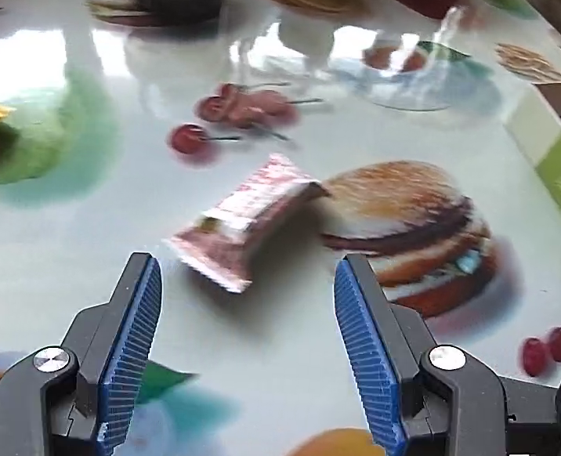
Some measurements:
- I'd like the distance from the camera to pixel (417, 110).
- 27.4 cm
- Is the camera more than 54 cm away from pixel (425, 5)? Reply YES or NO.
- NO
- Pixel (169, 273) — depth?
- 18.7 cm
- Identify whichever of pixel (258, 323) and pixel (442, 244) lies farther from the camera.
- pixel (442, 244)
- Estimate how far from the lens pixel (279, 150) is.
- 23.3 cm
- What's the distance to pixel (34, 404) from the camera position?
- 6.6 cm
